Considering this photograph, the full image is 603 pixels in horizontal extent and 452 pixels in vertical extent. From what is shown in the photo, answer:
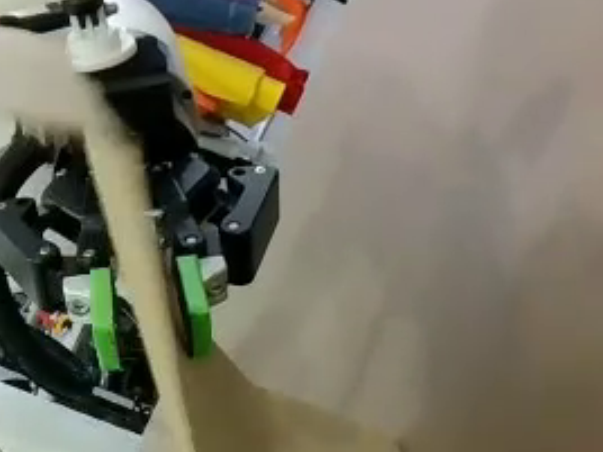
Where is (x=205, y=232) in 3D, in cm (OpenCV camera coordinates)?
(-4.1, 0.3, 34.6)

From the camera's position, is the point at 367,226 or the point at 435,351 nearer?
the point at 435,351

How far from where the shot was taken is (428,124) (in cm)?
52.7

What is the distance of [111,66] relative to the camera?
1.199 ft

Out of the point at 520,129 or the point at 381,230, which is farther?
the point at 381,230

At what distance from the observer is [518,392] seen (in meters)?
0.329

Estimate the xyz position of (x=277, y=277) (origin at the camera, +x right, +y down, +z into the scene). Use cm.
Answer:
(-1.9, 4.2, 66.7)

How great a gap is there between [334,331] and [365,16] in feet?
1.135

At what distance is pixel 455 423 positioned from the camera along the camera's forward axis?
0.360m

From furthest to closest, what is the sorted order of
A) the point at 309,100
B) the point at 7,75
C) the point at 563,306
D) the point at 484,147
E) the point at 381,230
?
the point at 309,100 > the point at 381,230 > the point at 484,147 > the point at 7,75 > the point at 563,306

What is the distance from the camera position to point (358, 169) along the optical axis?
1.980 ft

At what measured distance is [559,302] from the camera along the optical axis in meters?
0.331

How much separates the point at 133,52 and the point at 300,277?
284 millimetres

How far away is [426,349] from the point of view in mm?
411

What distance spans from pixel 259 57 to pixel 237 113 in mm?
139

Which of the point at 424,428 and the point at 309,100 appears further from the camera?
the point at 309,100

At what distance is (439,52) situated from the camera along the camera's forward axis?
1.834ft

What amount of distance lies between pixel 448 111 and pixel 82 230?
25.3cm

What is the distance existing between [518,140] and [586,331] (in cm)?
13.9

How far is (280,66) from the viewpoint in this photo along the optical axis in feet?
5.786

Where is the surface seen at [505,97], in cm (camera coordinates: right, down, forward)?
(11.4, -7.3, 44.5)

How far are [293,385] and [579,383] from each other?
0.276 m

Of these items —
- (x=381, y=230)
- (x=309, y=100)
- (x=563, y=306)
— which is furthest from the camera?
(x=309, y=100)
